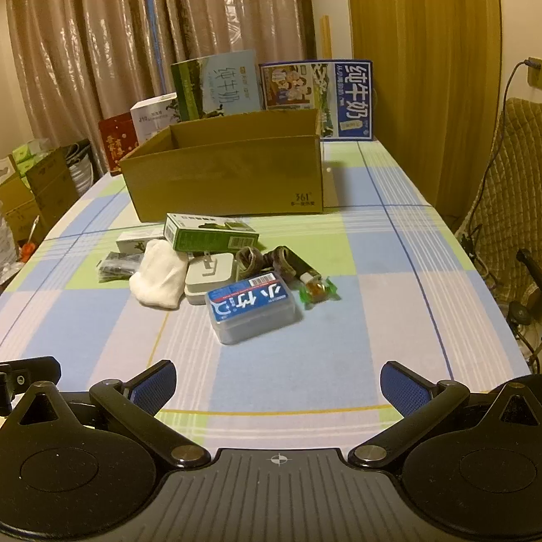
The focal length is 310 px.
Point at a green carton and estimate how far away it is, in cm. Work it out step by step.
Location: (212, 236)
Opposite edges: (163, 232), (258, 238)
Apparent size = √((258 − 163)² + (238 − 232)²) = 95 px
Physical size ≈ 12.6 cm
Distance = focal length × physical size / apparent size = 310 × 12.6 / 95 = 41.1 cm
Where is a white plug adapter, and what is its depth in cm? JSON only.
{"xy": [208, 277], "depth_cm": 35.2}
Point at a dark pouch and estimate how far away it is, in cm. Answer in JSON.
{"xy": [271, 259], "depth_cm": 35.3}
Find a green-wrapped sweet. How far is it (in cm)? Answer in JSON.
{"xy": [316, 292], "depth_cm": 33.7}
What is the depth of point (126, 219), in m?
0.561
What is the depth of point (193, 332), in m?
0.327
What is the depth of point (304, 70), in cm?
62.9
